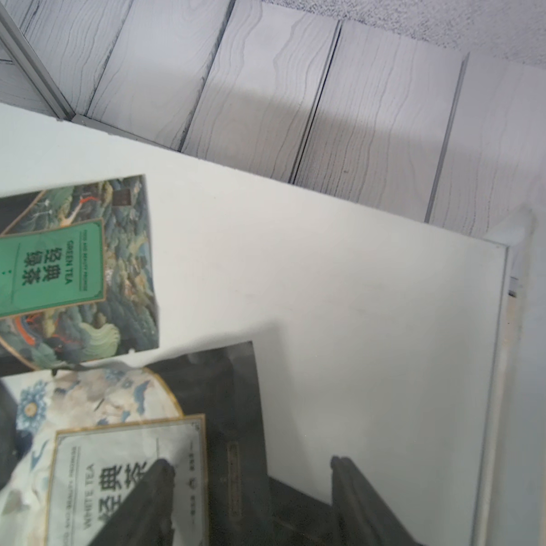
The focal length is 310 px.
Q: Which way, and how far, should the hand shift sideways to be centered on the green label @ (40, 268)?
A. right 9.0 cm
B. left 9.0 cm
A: B
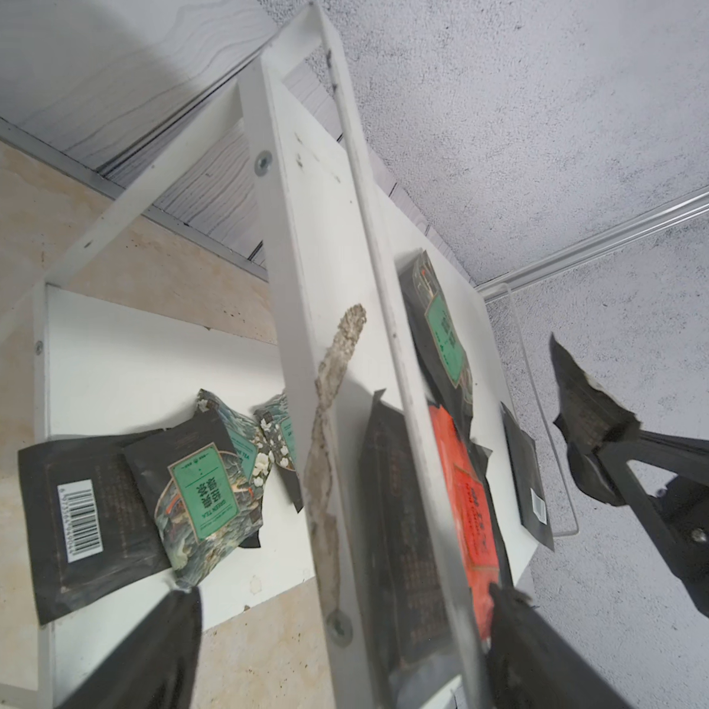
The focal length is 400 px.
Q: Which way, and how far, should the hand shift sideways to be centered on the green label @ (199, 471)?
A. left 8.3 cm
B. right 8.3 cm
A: A
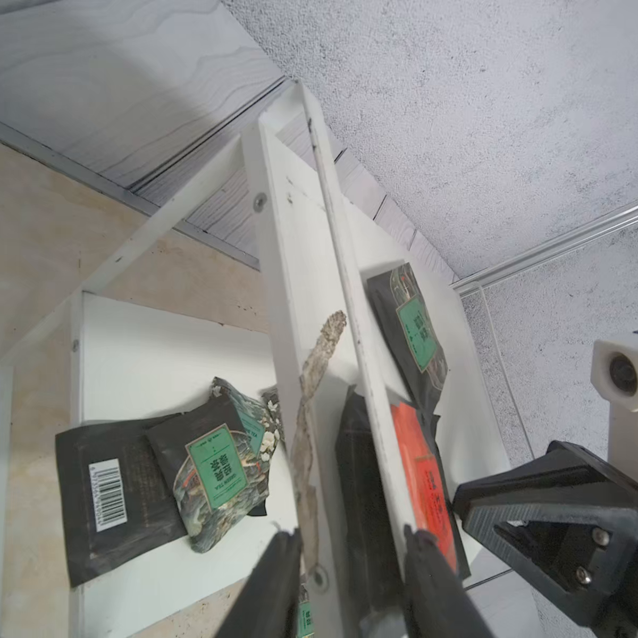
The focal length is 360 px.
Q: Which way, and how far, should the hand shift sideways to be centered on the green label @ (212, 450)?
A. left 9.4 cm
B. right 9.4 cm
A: A
